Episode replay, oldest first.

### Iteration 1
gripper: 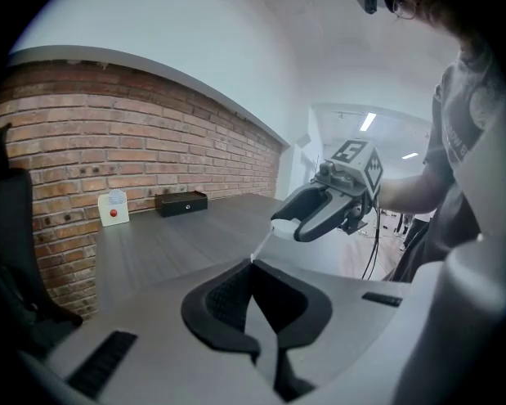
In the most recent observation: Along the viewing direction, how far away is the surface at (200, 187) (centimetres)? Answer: 77.5

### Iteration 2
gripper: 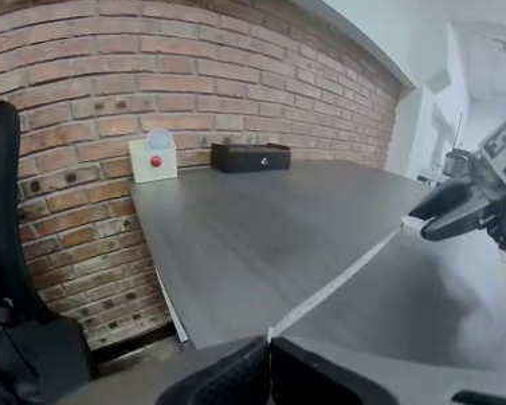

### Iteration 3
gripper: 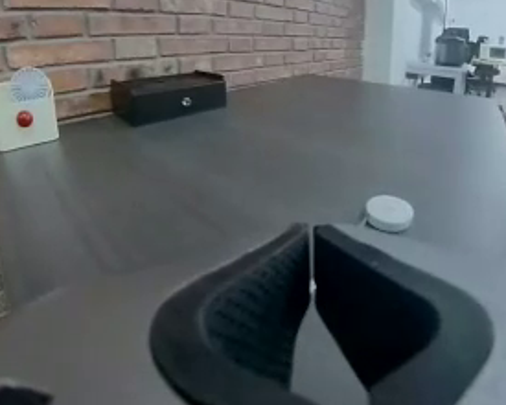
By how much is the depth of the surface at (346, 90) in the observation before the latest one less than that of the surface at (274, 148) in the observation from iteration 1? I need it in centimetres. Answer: 51.4
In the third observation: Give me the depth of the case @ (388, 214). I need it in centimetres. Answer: 28.3
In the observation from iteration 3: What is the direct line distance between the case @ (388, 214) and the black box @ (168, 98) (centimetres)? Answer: 50.1
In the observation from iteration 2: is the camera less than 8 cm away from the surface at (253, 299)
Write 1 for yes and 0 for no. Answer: 0
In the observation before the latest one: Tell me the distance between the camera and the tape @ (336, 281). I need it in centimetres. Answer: 18.6
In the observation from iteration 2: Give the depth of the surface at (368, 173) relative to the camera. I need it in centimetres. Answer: 83.2
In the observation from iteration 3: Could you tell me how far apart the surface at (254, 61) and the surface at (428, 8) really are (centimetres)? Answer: 312.2
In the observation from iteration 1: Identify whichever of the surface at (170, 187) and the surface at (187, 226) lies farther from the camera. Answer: surface at (170, 187)
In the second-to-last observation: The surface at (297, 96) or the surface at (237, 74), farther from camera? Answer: surface at (297, 96)
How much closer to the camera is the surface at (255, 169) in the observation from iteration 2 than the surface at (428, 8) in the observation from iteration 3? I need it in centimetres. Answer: 169.4
